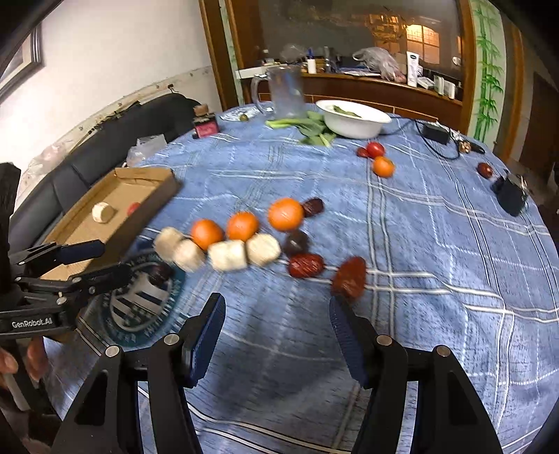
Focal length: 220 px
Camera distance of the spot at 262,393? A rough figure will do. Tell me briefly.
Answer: Approximately 120 mm.
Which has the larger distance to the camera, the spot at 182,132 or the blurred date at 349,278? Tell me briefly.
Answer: Farther: the spot at 182,132
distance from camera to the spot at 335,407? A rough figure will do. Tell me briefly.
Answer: Around 106 mm.
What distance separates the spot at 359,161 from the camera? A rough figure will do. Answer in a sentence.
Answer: It's 301 mm away.
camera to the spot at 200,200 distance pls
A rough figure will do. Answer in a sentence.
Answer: I'd estimate 283 mm.
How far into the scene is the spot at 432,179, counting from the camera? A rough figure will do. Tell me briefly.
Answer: 257 mm, roughly.
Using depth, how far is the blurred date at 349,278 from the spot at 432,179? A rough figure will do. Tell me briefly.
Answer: Looks like 247 mm.
